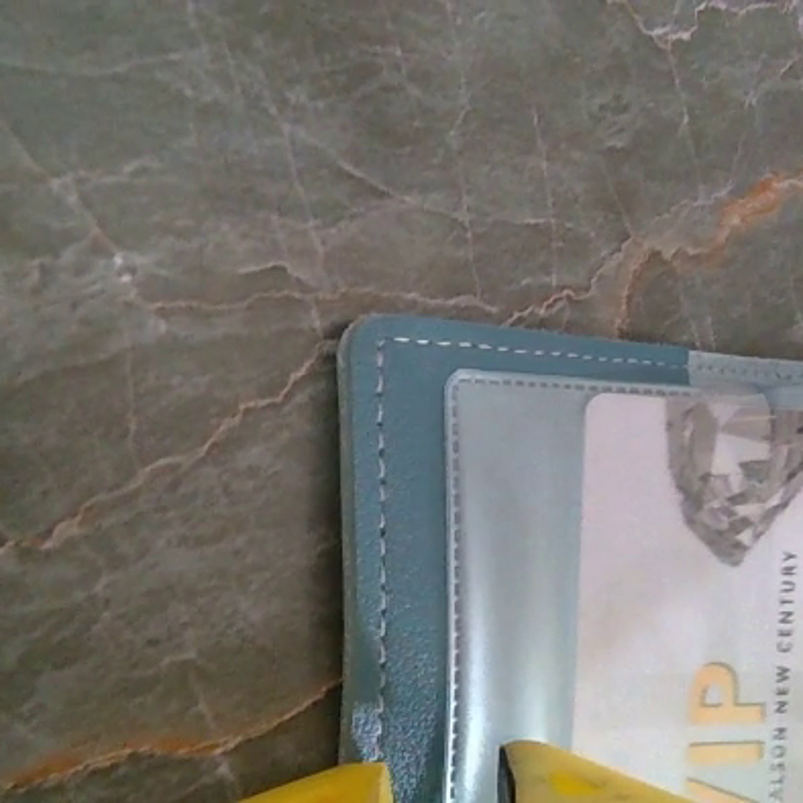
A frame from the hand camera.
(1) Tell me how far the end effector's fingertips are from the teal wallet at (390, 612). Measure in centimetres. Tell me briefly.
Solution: The teal wallet at (390, 612) sits 2cm from the gripper's fingertips.
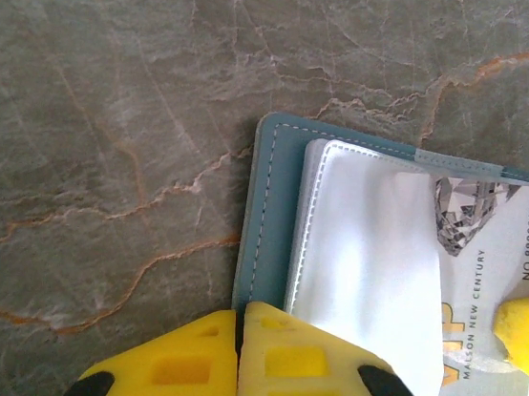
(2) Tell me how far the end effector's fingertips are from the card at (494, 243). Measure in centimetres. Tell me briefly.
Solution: The card at (494, 243) sits 8cm from the gripper's fingertips.
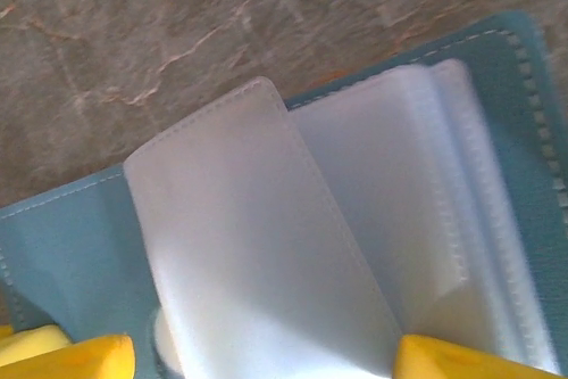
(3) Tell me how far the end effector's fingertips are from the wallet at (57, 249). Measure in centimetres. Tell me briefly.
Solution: The wallet at (57, 249) sits 8cm from the gripper's fingertips.
